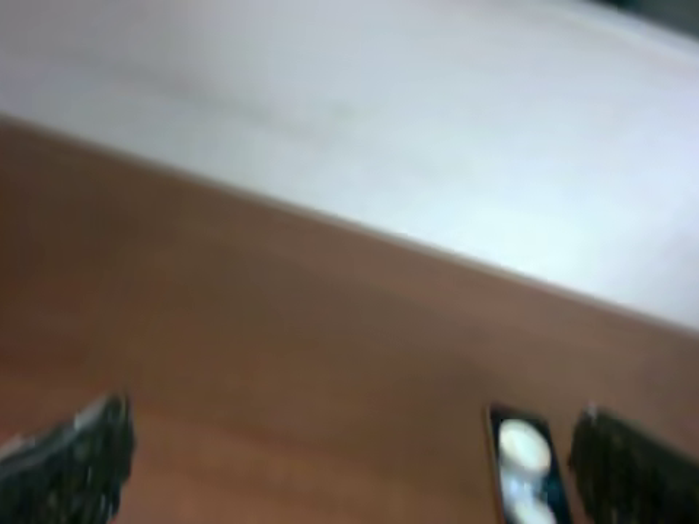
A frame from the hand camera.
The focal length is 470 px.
Before approaching the phone at (523,465), the arm must first move 16 cm right and 31 cm down.
The axial distance from the jaws to the phone at (523,465) is 26 cm.
